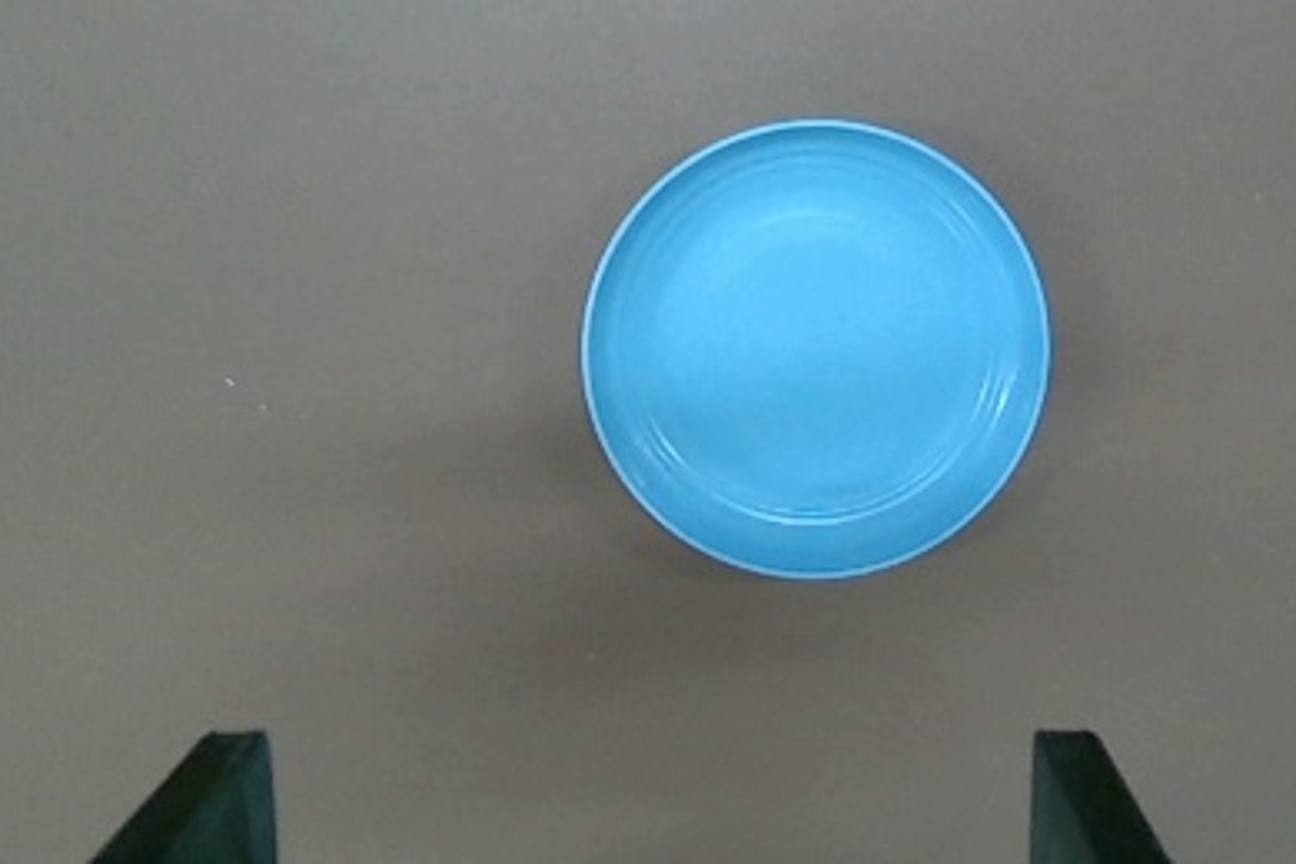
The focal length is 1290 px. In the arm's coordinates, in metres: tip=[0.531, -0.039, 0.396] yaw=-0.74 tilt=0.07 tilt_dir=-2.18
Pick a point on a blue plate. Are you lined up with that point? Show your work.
Blue plate: pixel (812, 340)
Spot straight below the gripper: (706, 273)
Offset right in the picture: about 0.045 m
Offset up in the picture: about -0.030 m
Picture right, in the arm's axes = (cos(yaw), sin(yaw)) = (cos(-0.74), sin(-0.74)) = (0.738, -0.674)
Picture up, in the arm's axes = (-sin(yaw), cos(yaw)) = (0.674, 0.738)
Move = offset right * picture right + offset up * picture up = 0.045 * (0.738, -0.674) + (-0.030) * (0.674, 0.738) = (0.013, -0.052) m
New position = tip + move = (0.531, -0.039) + (0.013, -0.052) = (0.544, -0.091) m
Length of the move = sqrt(0.013^2 + (-0.052)^2) = 0.054 m
Lined up (within 0.02 m)? 0.054 >= 0.02, so no
